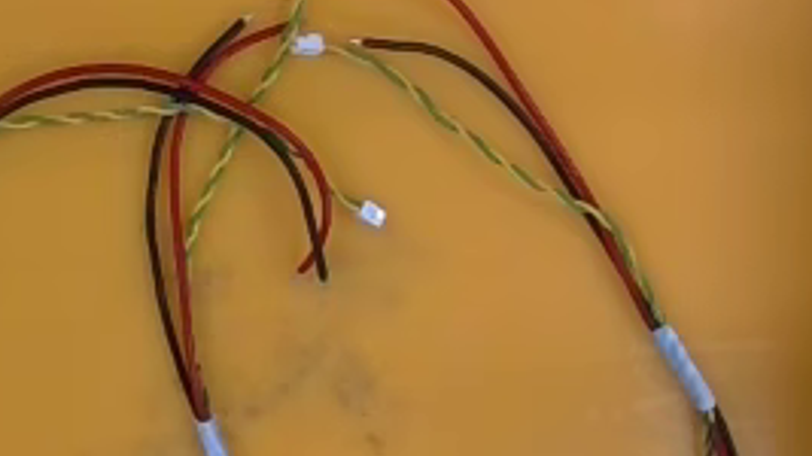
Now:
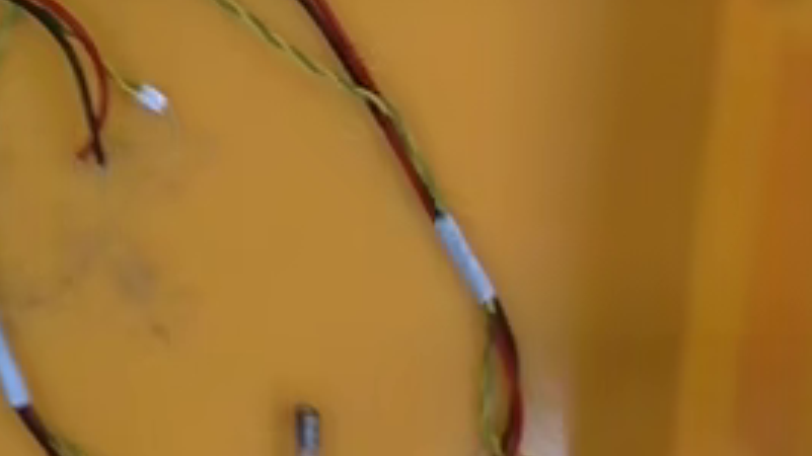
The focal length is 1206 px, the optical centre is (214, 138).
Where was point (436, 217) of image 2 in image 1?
[654, 327]
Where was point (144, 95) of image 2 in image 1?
[364, 211]
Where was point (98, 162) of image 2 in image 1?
[319, 276]
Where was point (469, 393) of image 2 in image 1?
out of view
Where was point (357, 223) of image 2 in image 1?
[574, 333]
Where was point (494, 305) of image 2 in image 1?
[714, 414]
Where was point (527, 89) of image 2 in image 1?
[747, 198]
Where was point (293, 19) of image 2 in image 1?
[510, 134]
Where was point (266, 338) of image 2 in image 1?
[482, 448]
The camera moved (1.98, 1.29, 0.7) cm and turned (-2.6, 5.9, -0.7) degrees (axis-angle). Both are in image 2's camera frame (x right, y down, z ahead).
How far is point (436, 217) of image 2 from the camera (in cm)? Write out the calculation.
In image 1: (654, 327)
Lens distortion: small
With the camera's turn undone = (654, 327) rotated by (2.6, -5.9, 0.7) degrees = (514, 271)
Parallax in x = 514 - 436 = 78 px
Pixels from centre = 514 - 214 = 300 px
Depth = (focal length * move right - pixels from centre * move ahead) / parallax = (1206 * 1.98 - 300 * 0.7) / 78 = (2387.88 - 210) / 78 = 2177.88 / 78 = 27.9 cm
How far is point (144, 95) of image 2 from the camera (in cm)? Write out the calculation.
In image 1: (364, 211)
Lens distortion: small
With the camera's turn undone = (364, 211) rotated by (2.6, -5.9, 0.7) degrees = (238, 157)
Parallax in x = 238 - 144 = 94 px
Pixels from centre = 238 - 214 = 24 px
Depth = (focal length * move right - pixels from centre * move ahead) / parallax = (1206 * 1.98 - 24 * 0.7) / 94 = (2387.88 - 16.8) / 94 = 2371.08 / 94 = 25.2 cm
